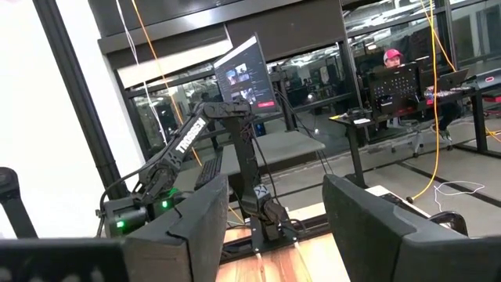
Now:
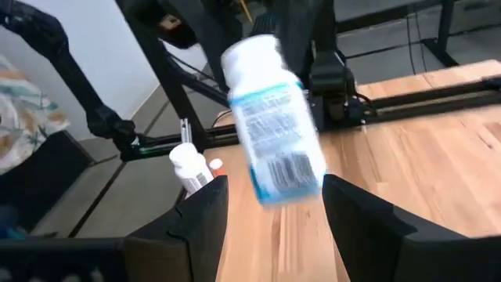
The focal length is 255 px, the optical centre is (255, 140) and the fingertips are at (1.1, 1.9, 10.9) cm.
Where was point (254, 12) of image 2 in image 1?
[203, 159]
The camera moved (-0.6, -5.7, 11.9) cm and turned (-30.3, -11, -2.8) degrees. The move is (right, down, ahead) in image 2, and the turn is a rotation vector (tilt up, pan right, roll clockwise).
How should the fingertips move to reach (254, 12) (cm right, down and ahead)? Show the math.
Match in image 1: (203, 159)
Lens distortion: small
Without the rotation = (203, 159) rotated by (30.3, 11, 2.8) degrees = (254, 15)
Parallax in y = 15 - 12 = 3 px, too small to triangulate
Depth by eye ≈ 16.7 cm
Right of the camera = (x - centre x) * depth / focal length = (254 - 255) * 16.7 / 255 = -0.1 cm
Down from the camera = (y - centre y) * depth / focal length = (12 - 140) * 16.7 / 255 = -8.4 cm
Offset = (right, down, depth) - fingertips = (-0.1, -8.4, 16.7) - (1.1, 1.9, 10.9) = (-1.2, -10.3, 5.8) cm
Between the fingers? no
